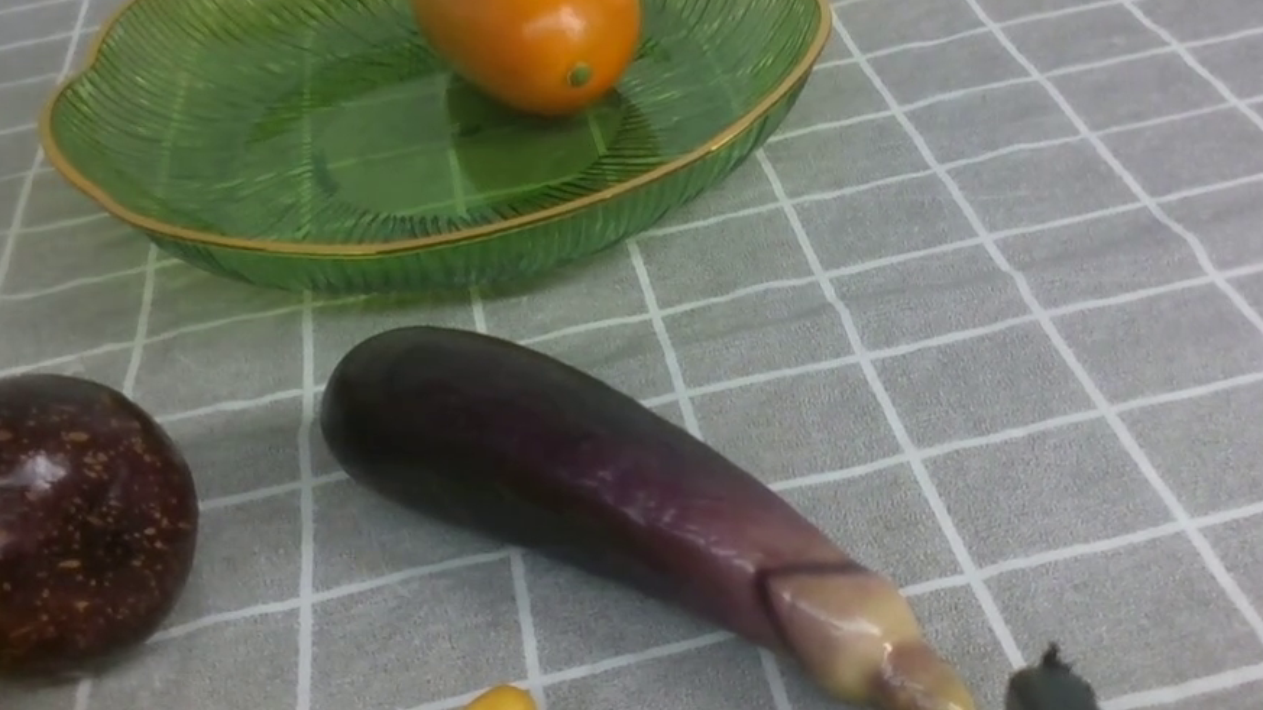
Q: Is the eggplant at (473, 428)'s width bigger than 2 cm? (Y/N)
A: Y.
